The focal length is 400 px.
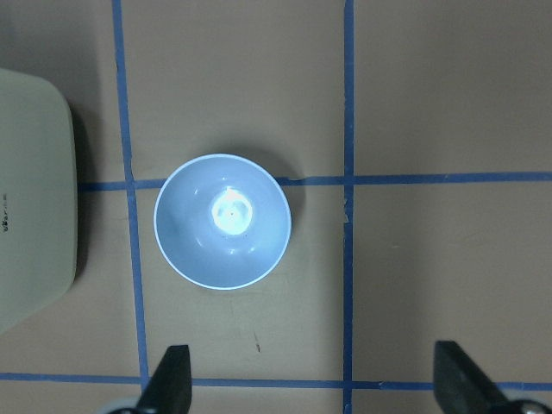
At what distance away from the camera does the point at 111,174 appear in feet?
1.453

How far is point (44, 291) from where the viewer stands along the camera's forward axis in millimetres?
395

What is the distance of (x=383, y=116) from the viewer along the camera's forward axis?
41.1 centimetres

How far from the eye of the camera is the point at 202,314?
1.516 ft

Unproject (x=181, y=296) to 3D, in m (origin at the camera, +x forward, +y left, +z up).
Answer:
(0.461, 0.111, -0.101)

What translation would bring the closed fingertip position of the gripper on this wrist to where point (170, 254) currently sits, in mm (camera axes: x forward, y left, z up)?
(240, 120, 12)

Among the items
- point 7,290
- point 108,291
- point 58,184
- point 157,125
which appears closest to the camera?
point 7,290

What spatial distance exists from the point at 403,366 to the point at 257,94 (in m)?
0.341

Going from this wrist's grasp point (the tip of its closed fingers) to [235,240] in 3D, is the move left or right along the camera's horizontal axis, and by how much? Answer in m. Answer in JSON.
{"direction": "left", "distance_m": 0.059}

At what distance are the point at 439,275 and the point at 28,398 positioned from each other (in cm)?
51.4

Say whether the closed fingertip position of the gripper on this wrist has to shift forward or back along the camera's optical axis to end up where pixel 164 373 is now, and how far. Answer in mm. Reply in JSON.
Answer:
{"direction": "back", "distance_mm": 36}

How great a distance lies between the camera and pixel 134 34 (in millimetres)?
417

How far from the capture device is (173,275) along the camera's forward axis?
45.8 centimetres

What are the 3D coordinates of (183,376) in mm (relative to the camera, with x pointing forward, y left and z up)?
(136, 32, -57)

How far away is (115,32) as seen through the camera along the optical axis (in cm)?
41.8

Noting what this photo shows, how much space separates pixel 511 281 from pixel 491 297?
0.028m

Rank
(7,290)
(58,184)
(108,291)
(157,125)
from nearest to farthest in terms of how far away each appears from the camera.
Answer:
1. (7,290)
2. (58,184)
3. (157,125)
4. (108,291)

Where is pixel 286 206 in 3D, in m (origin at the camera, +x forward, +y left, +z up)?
(0.384, -0.008, 0.002)

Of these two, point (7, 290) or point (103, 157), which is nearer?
point (7, 290)

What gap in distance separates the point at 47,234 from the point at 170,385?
0.328 metres

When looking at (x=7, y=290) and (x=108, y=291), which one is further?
(x=108, y=291)

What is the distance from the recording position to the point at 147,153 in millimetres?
437

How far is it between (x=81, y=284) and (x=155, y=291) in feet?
0.288

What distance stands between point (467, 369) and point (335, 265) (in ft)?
1.046

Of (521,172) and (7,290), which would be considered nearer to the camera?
(7,290)

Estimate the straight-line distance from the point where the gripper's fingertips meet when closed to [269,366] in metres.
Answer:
0.329

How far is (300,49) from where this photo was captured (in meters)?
0.407
